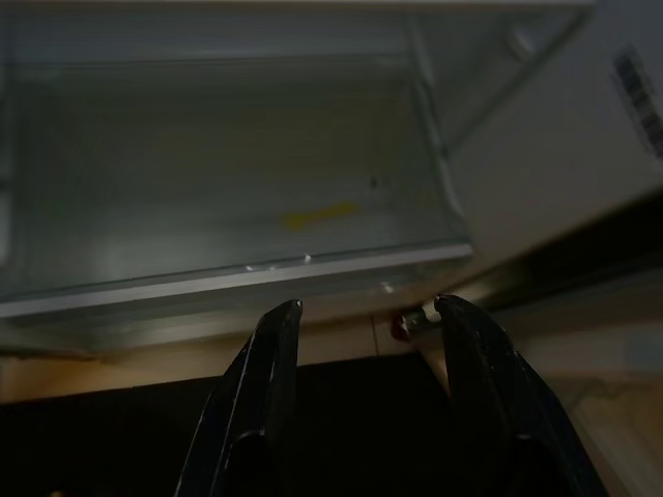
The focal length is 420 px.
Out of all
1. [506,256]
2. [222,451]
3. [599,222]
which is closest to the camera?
[222,451]

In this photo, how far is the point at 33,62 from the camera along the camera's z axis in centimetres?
41.2

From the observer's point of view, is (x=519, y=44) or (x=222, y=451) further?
(x=519, y=44)

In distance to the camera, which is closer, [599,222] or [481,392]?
[481,392]

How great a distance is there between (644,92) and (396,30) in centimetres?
31.8

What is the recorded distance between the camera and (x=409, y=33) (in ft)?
1.460

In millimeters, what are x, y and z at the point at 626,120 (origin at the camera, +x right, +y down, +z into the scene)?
(144, -60, 204)

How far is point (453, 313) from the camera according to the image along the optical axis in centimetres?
9.8

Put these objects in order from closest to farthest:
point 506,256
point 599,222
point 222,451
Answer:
point 222,451 < point 599,222 < point 506,256

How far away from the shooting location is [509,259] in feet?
1.128

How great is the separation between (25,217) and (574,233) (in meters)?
0.468

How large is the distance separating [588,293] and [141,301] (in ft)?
1.084

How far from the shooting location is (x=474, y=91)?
34.9 centimetres

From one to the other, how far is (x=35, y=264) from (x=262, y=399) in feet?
1.432

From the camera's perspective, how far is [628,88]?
200 millimetres

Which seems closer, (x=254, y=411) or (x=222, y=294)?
(x=254, y=411)

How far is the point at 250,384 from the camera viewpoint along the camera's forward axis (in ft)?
0.248

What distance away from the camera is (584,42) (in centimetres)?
21.9

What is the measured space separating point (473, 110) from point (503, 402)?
13.04 inches

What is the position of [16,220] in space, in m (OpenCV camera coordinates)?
(-0.295, -0.022, 0.390)

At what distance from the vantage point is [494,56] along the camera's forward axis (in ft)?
1.012

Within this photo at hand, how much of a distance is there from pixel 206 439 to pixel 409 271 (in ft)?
1.184

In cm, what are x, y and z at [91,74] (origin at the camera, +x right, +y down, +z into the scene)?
(-24.7, -17.4, 42.8)
